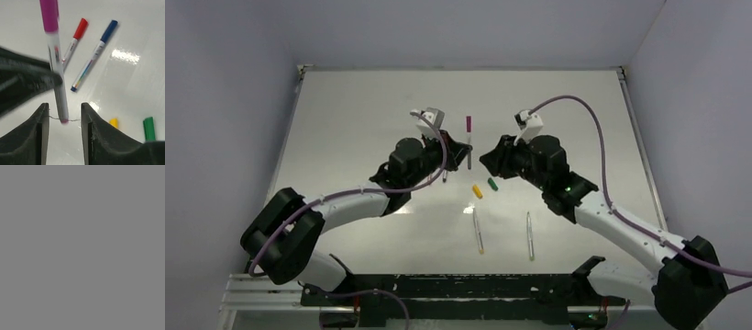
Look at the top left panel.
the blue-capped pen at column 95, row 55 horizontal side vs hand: right
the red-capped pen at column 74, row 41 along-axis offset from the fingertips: 21.6cm
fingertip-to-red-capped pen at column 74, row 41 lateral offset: 1.6cm right
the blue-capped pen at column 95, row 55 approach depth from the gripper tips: 17.5cm
